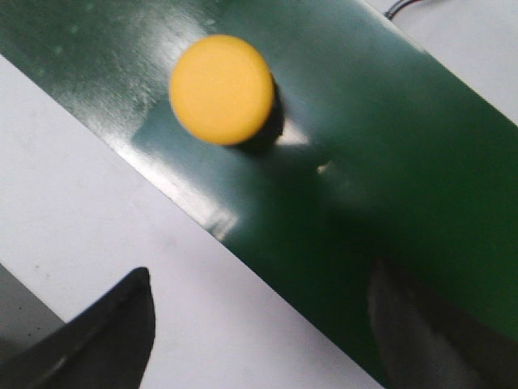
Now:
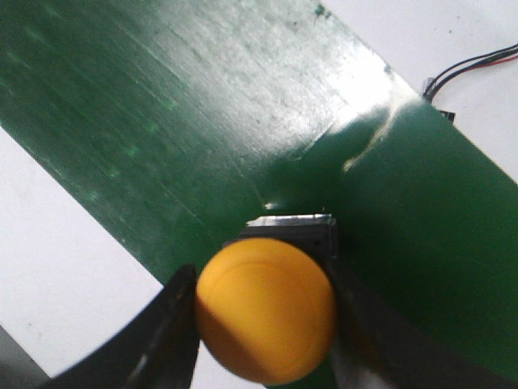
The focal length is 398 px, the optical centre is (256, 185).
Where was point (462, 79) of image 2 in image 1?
[414, 16]
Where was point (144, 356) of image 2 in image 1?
on the gripper
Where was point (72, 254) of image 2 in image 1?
[75, 198]
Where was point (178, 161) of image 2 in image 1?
hidden
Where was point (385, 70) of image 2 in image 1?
out of view
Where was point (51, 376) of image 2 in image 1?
[59, 314]
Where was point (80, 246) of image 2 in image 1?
[82, 190]
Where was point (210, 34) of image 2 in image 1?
out of view
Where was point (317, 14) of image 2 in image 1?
out of view
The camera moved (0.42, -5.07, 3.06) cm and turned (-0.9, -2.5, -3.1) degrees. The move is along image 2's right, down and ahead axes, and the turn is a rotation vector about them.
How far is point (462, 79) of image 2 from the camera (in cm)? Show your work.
In image 1: (414, 16)
Lens distortion: small
With the camera's turn undone = (414, 16) rotated by (0.9, 2.5, 3.1) degrees = (445, 15)
Shift in y = 15 − 79 = -64 px
Pixels from centre = 15 − 185 = -170 px
Depth = (focal length × move down − pixels from centre × move ahead) ÷ shift = (398 × (-5.07) − (-170) × 3.06) ÷ (-64) = (-2017.86 − (-520.2)) ÷ (-64) = -1497.66 ÷ (-64) = 23.4 cm
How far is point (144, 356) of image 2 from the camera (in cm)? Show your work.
In image 1: it moves with the camera, so can't triangulate
Depth by eye ≈ 7.2 cm
